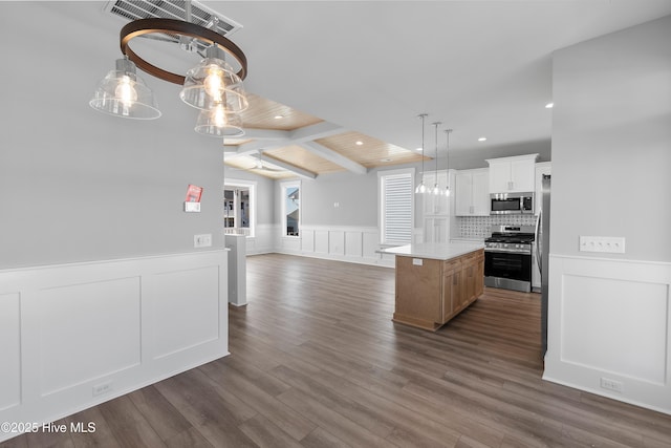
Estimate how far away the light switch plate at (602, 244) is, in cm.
230.5
